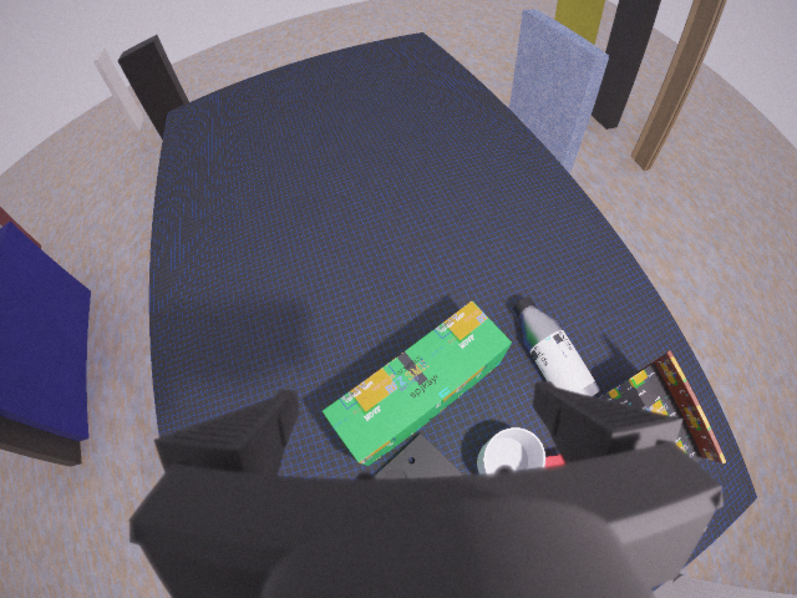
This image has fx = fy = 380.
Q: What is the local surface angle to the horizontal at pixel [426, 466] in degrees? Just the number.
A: 0
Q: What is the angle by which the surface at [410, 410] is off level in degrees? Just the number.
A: 0
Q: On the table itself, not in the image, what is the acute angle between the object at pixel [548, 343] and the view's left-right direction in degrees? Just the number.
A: 65
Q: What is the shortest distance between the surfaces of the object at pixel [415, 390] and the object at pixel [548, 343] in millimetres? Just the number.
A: 39
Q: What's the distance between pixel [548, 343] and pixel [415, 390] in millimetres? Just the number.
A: 188
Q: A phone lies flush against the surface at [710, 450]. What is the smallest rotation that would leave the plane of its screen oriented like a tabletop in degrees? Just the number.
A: 68
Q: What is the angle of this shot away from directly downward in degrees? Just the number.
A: 28
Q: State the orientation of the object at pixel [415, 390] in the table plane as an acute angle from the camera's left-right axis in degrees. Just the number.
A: 37
